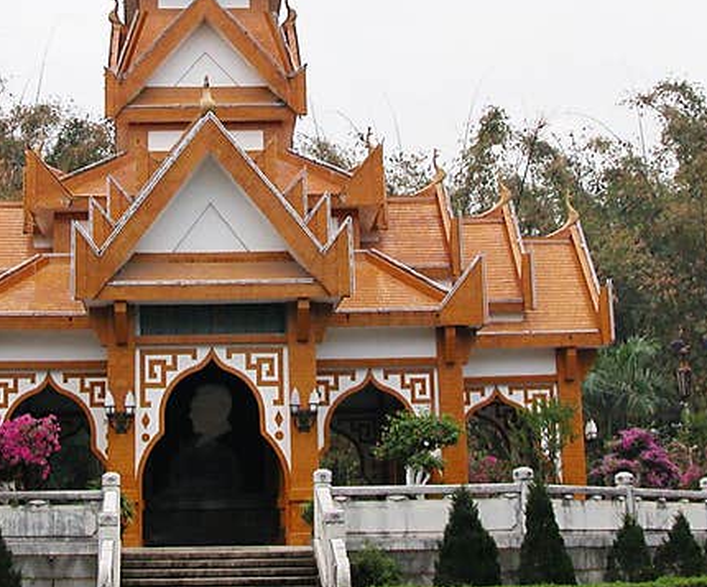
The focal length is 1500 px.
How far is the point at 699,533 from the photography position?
23916mm

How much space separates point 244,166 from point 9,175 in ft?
88.0

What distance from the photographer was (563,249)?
30203 mm

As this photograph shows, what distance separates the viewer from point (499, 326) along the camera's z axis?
27.6 m

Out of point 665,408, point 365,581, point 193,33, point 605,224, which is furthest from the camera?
point 605,224

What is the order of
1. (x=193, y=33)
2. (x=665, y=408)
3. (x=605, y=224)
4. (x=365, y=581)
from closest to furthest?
(x=365, y=581)
(x=193, y=33)
(x=665, y=408)
(x=605, y=224)

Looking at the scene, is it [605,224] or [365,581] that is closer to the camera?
[365,581]

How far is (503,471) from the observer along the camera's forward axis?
1052 inches

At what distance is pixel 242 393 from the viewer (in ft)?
87.1

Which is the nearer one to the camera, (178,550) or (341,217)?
(178,550)

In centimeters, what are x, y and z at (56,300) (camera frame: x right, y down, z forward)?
(-505, 12, 2532)

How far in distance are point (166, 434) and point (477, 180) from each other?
32501mm

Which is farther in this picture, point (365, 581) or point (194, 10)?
point (194, 10)

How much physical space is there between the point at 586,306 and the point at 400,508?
8270 millimetres

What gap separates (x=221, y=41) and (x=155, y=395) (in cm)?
770

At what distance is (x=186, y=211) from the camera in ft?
79.2

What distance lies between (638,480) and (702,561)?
4.98m

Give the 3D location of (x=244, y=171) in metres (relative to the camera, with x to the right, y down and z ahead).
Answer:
(-1.75, -1.95, 23.96)

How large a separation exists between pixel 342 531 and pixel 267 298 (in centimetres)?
460

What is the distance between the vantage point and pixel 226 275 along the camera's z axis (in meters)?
23.8

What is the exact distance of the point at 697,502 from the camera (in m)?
24.1

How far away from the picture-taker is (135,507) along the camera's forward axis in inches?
919

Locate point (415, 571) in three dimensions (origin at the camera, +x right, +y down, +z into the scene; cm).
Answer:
(83, 380, 2104)
